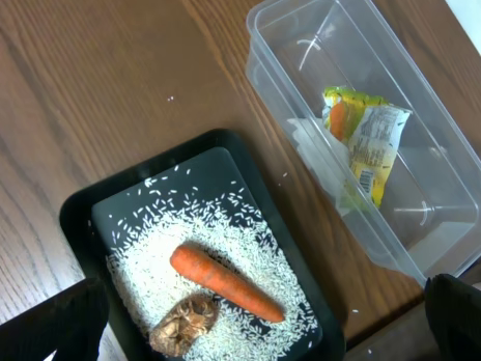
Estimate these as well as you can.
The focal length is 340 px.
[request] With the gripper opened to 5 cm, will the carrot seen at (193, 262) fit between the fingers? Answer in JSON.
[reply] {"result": true}
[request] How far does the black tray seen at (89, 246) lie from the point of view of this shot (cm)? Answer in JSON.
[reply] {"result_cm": 33.5}
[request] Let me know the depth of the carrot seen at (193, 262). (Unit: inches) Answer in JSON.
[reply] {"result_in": 13.1}
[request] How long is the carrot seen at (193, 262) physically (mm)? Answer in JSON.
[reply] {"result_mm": 128}
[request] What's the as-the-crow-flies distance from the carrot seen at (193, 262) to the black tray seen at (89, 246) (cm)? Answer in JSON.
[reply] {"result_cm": 10.6}
